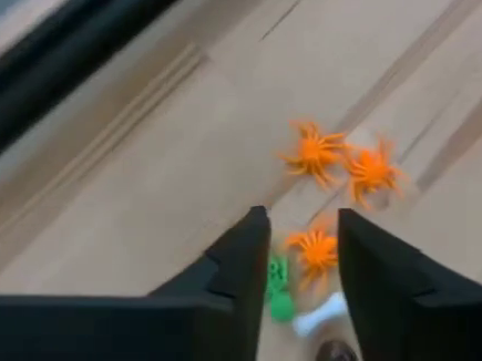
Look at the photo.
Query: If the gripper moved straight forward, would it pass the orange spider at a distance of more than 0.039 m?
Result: No.
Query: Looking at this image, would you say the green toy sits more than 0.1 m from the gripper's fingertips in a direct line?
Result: No.
